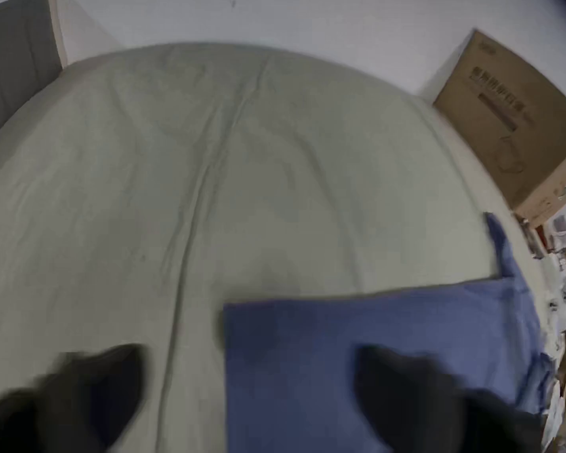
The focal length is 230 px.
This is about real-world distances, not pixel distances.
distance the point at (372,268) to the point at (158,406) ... 0.209 m
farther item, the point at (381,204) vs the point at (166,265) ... The point at (381,204)
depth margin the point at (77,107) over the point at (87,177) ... 0.069 m
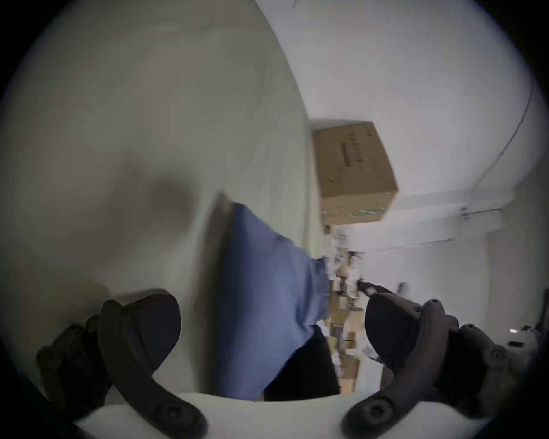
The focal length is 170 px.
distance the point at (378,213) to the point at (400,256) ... 2.468 m
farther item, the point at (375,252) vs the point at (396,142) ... The point at (375,252)
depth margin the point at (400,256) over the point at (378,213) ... 1.570 m
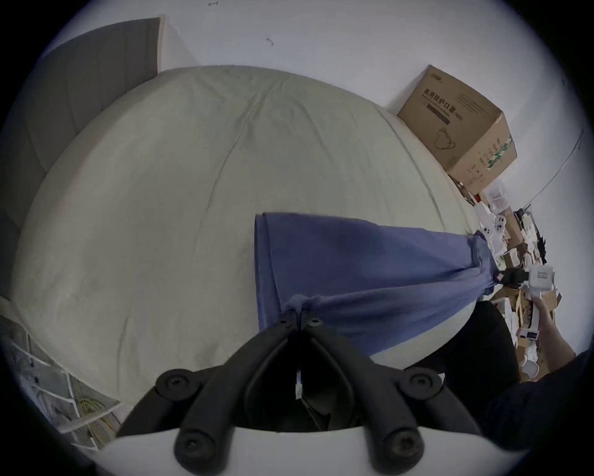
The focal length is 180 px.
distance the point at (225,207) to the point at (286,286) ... 0.111 m
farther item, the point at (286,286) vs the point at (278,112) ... The point at (278,112)
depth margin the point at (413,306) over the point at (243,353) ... 0.112 m
